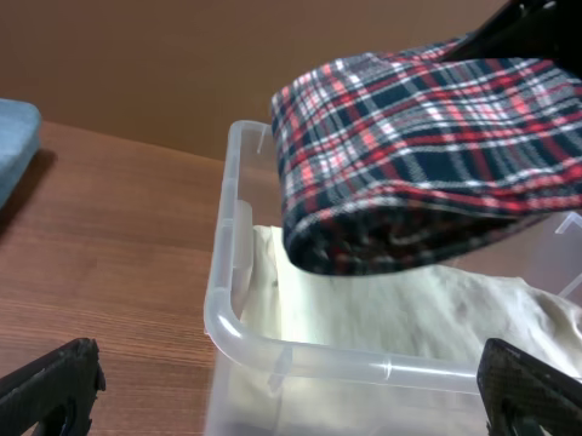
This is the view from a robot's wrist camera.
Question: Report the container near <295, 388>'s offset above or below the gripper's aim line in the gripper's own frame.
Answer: 7.6 cm down.

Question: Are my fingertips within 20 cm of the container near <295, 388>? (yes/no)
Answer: Yes.

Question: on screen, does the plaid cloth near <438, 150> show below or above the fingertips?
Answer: Above.

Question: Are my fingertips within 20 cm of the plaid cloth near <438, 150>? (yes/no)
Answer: Yes.

